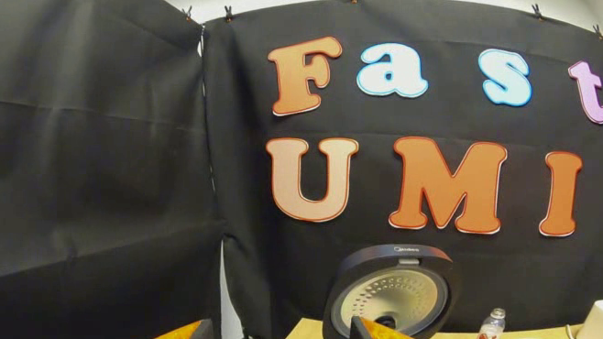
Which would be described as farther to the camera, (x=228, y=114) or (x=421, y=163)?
(x=228, y=114)

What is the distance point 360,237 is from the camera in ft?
2.956

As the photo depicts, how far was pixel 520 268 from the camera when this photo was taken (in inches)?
27.59

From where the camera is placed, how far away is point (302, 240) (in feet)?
3.218

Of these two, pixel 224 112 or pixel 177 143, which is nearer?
pixel 177 143

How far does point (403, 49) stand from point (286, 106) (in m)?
0.475

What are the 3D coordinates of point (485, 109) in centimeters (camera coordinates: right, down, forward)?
(58.5, -23.1, 78.4)

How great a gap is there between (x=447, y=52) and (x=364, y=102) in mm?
368

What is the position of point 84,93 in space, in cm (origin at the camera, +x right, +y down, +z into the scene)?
(-53.6, -23.6, 56.8)

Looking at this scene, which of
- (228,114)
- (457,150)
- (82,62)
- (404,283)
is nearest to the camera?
(404,283)

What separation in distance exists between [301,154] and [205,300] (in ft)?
2.334

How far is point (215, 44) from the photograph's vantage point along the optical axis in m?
1.101

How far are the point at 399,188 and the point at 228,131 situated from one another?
0.650 m

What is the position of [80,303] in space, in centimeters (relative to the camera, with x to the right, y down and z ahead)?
(-50.8, 33.9, 46.1)

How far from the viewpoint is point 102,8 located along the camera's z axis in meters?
0.588

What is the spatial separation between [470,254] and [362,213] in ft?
1.271

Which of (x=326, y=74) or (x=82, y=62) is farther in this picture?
(x=326, y=74)

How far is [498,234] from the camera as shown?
744 millimetres

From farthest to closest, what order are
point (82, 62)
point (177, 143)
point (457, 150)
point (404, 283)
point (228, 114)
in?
point (228, 114) → point (177, 143) → point (457, 150) → point (82, 62) → point (404, 283)

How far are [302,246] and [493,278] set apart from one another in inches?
26.58

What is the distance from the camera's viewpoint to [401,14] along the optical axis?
89.0cm

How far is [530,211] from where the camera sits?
2.329 ft

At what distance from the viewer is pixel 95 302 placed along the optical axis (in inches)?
19.84
